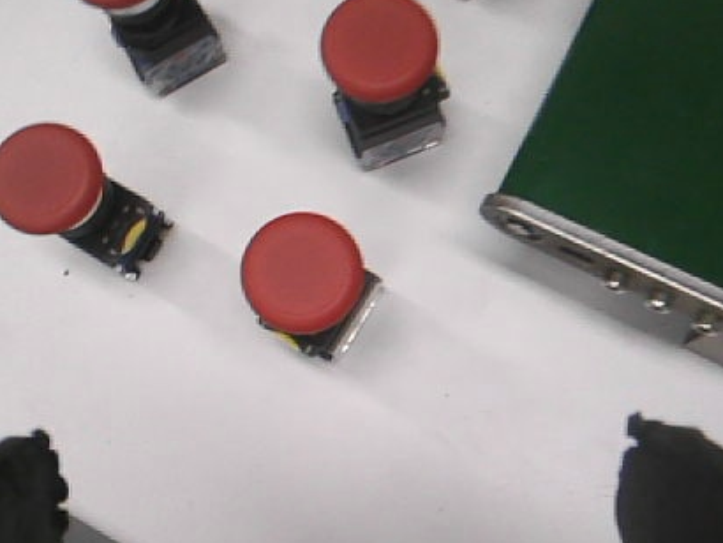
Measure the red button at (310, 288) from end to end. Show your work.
Actual size ≈ 3.8 cm
Edge pixels: (275, 218), (330, 327)
Size in the image = √((330 − 275)² + (327 − 218)²) = 122 px
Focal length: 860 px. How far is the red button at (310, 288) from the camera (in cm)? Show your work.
Depth = focal length × actual size ÷ size in the image = 860 × 3.8 ÷ 122 = 26.8 cm
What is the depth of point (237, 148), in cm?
35.4
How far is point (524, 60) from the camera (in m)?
0.346
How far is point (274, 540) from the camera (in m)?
0.319
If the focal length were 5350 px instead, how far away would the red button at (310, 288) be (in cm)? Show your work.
Depth = focal length × actual size ÷ size in the image = 5350 × 3.8 ÷ 122 = 166.6 cm
